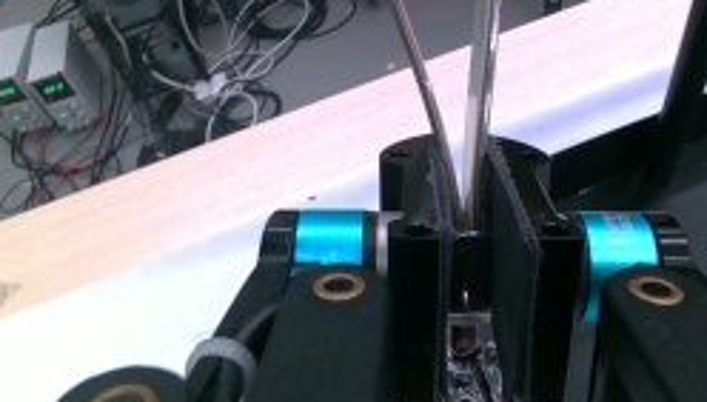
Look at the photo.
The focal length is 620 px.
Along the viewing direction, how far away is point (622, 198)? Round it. About 25 cm.
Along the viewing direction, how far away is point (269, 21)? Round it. About 158 cm.
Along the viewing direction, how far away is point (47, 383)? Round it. About 26 cm.
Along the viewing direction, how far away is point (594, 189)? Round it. About 25 cm.
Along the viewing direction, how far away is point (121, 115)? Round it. About 152 cm.
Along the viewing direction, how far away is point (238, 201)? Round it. About 33 cm.
